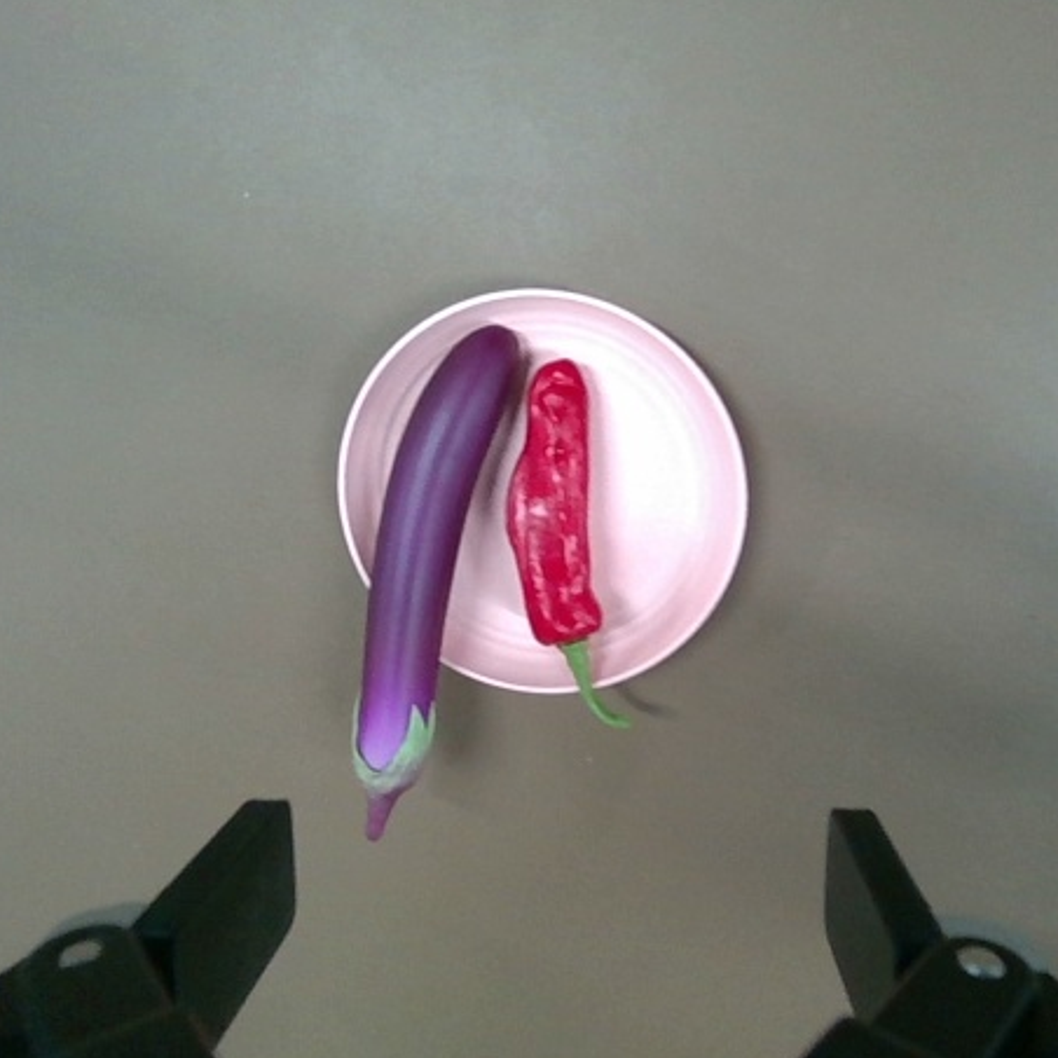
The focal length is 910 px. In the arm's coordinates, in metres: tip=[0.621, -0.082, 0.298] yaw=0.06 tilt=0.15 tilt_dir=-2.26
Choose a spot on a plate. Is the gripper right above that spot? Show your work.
Plate: at (672, 511)
Going straight down, the gripper lands at: (656, 527)
Gap right in the picture ≈ 0.008 m
Gap up in the picture ≈ 0.009 m
Picture right, in the arm's axes = (cos(yaw), sin(yaw)) = (cos(0.06), sin(0.06)) = (0.998, 0.060)
Picture up, in the arm's axes = (-sin(yaw), cos(yaw)) = (-0.060, 0.998)
Move = gap right × picture right + gap up × picture up = 0.008 × (0.998, 0.060) + 0.009 × (-0.060, 0.998) = (0.007, 0.009) m
New position = tip + move = (0.621, -0.082) + (0.007, 0.009) = (0.628, -0.073) m
Length of the move = √(0.007² + 0.009²) = 0.011 m
Lined up (within 0.02 m)? 0.011 < 0.02, so yes
